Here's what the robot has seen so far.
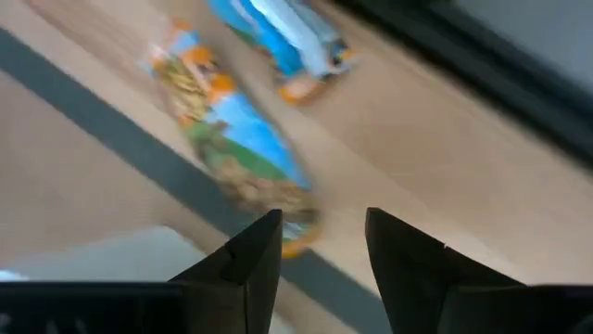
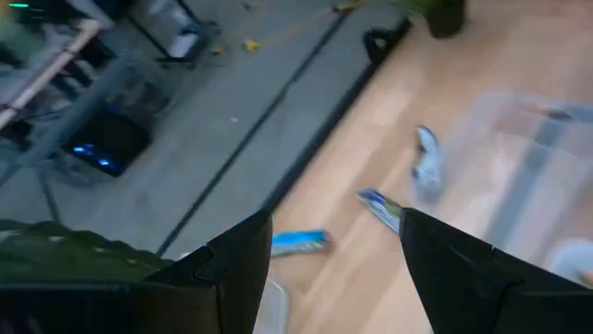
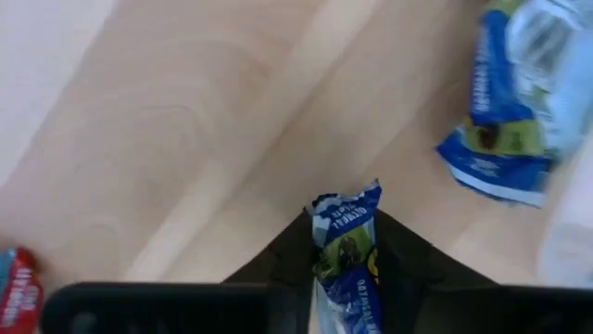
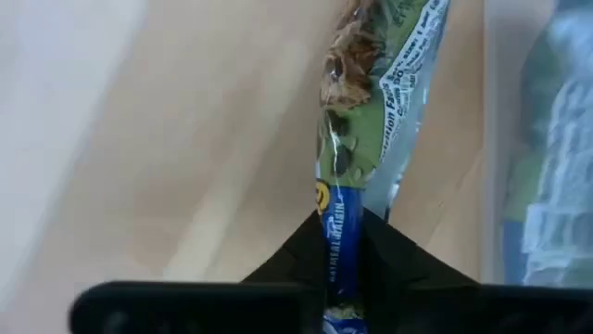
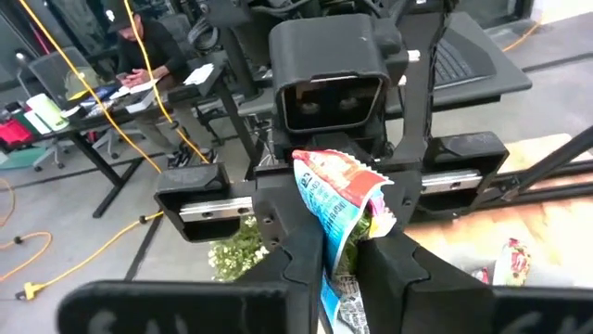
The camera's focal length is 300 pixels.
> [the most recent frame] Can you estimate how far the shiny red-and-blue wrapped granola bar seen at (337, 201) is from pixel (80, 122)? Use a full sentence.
The real-world distance between pixel (80, 122) and the shiny red-and-blue wrapped granola bar seen at (337, 201) is approximately 242.5 cm.
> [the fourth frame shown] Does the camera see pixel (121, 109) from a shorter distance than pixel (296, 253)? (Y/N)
N.
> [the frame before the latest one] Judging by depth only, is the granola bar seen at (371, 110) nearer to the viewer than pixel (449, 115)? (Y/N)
Y.
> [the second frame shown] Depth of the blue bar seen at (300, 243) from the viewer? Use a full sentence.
The blue bar seen at (300, 243) is at a depth of 47.5 cm.
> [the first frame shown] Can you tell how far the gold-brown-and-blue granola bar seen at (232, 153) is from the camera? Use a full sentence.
The gold-brown-and-blue granola bar seen at (232, 153) has a depth from the camera of 14.8 cm.
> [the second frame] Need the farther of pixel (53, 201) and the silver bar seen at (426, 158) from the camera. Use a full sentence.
Of pixel (53, 201) and the silver bar seen at (426, 158), the more remote from the camera is pixel (53, 201).
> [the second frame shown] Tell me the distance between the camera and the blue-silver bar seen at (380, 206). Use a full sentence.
The depth at the blue-silver bar seen at (380, 206) is 44.2 cm.
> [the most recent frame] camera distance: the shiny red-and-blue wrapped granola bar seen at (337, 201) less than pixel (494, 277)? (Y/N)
Y.
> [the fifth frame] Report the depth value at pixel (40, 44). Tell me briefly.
Along the camera's viewing axis, pixel (40, 44) is 314.0 cm out.
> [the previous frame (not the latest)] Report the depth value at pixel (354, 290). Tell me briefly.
The depth at pixel (354, 290) is 8.2 cm.
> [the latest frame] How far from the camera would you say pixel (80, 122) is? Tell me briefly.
The camera is separated from pixel (80, 122) by 198.6 cm.
